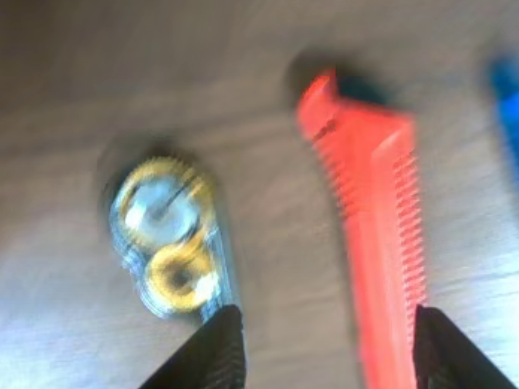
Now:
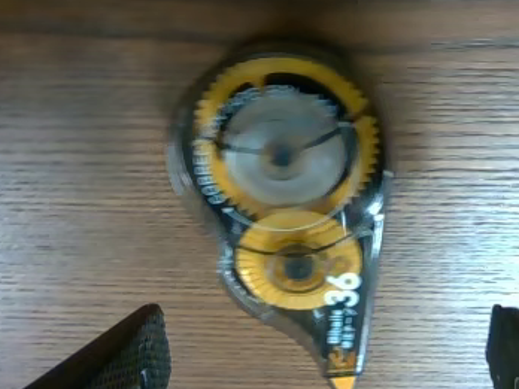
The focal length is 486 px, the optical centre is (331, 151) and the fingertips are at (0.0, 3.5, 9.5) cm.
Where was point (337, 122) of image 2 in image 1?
[185, 191]
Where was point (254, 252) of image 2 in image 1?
[156, 272]
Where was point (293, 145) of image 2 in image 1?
[164, 208]
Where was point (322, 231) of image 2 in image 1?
[188, 253]
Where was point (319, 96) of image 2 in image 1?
[174, 179]
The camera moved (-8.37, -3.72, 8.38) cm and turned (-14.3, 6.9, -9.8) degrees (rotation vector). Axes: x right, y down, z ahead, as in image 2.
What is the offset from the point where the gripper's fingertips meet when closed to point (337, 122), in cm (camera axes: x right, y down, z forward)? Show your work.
Match in image 1: (185, 191)
Lens distortion: small
Without the rotation = (185, 191) rotated by (14.3, -6.9, 9.8) degrees = (121, 36)
Parallax in x = 121 − 337 = -216 px
Pixels from centre = 121 − 331 = -210 px
Depth = (focal length × move right − pixels from centre × move ahead) ÷ parallax = (486 × (-8.37) − (-210) × 8.38) ÷ (-216) = (-4067.82 − (-1759.8)) ÷ (-216) = -2308.02 ÷ (-216) = 10.7 cm
Right of the camera = (x − centre x) × depth ÷ focal length = (337 − 331) × 10.7 ÷ 486 = 0.1 cm
Down from the camera = (y − centre y) × depth ÷ focal length = (122 − 151) × 10.7 ÷ 486 = -0.6 cm
Offset = (right, down, depth) − fingertips = (0.1, -0.6, 10.7) − (0.0, 3.5, 9.5) = (0.1, -4.1, 1.2) cm
Is that point where the fingertips would close? no
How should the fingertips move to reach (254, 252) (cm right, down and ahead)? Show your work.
Match in image 1: (156, 272)
Lens distortion: small
Without the rotation = (156, 272) rotated by (14.3, -6.9, 9.8) degrees = (83, 114)
Parallax in x = 83 − 254 = -171 px
Pixels from centre = 83 − 331 = -248 px
Depth = (focal length × move right − pixels from centre × move ahead) ÷ parallax = (486 × (-8.37) − (-248) × 8.38) ÷ (-171) = (-4067.82 − (-2078.24)) ÷ (-171) = -1989.58 ÷ (-171) = 11.6 cm
Right of the camera = (x − centre x) × depth ÷ focal length = (254 − 331) × 11.6 ÷ 486 = -1.8 cm
Down from the camera = (y − centre y) × depth ÷ focal length = (252 − 151) × 11.6 ÷ 486 = 2.4 cm
Offset = (right, down, depth) − fingertips = (-1.8, 2.4, 11.6) − (0.0, 3.5, 9.5) = (-1.8, -1.1, 2.1) cm
Is that point where the fingertips would close? no
